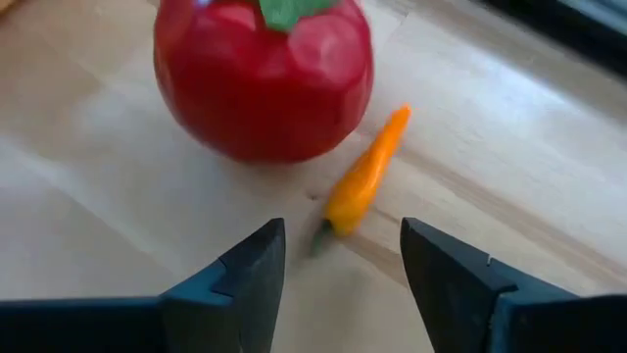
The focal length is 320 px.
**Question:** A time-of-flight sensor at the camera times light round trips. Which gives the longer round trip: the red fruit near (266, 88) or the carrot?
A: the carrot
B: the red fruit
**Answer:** A: the carrot

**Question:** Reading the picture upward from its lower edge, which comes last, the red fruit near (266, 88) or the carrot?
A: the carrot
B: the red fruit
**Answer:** B: the red fruit

